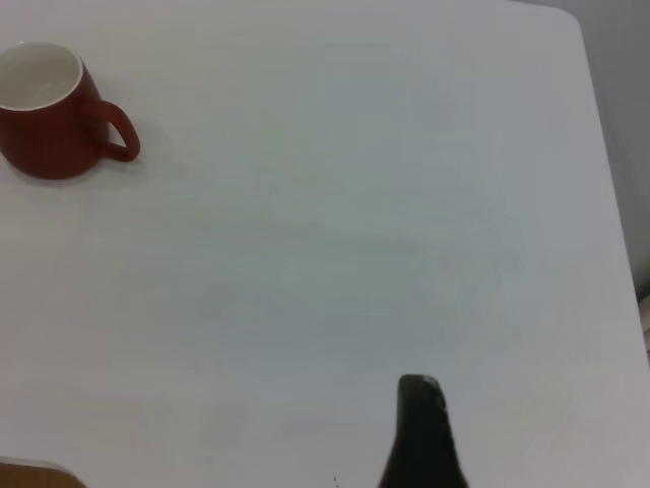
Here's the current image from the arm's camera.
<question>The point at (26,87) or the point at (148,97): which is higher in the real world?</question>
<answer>the point at (26,87)</answer>
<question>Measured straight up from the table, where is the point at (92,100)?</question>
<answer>about 2.8 in</answer>
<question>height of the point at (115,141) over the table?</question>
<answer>about 0.7 in</answer>
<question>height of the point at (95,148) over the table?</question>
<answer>about 1.0 in</answer>
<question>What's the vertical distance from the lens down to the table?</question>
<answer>about 18.3 in</answer>
